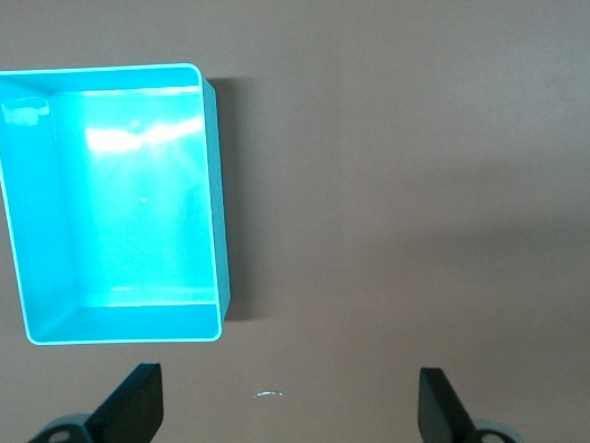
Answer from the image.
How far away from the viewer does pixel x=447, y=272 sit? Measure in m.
0.605

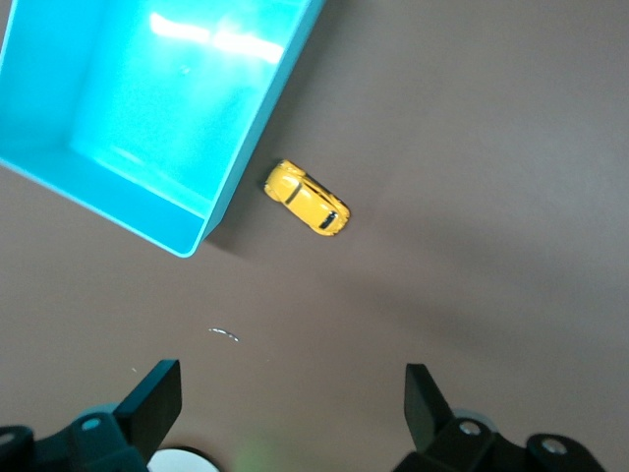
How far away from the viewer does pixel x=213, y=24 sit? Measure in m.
0.424

